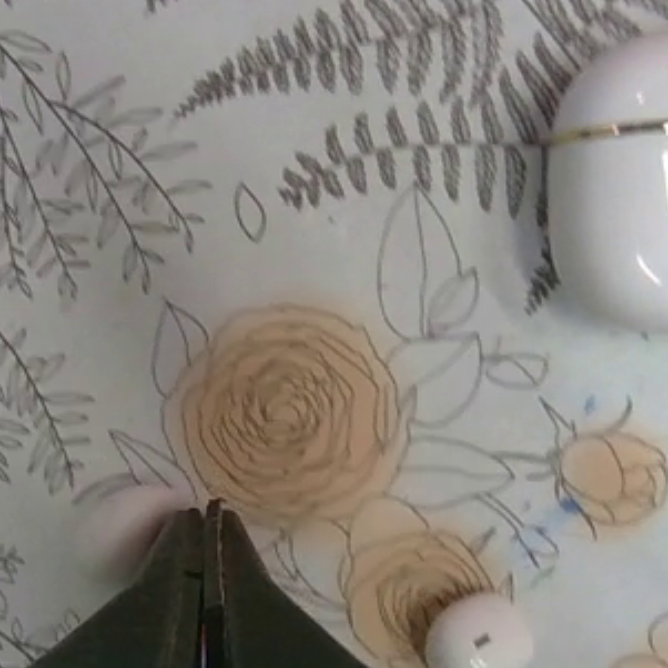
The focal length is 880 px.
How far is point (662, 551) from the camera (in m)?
0.151
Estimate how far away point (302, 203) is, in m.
0.147
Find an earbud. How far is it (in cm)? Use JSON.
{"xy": [482, 642], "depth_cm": 14.6}
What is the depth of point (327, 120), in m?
0.145
